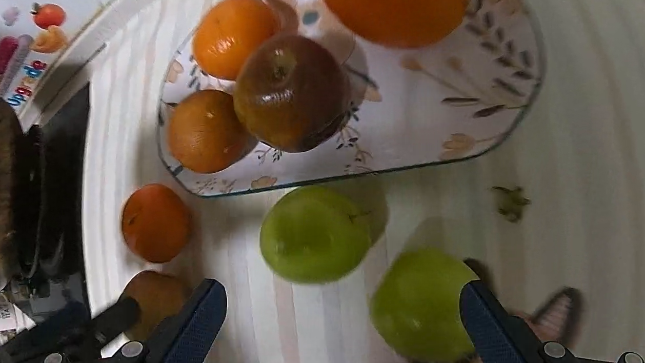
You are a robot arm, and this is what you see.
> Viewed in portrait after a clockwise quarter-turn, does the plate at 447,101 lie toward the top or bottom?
bottom
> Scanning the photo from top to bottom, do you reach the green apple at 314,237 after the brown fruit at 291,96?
yes
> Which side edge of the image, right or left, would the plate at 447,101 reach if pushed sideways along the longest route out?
left
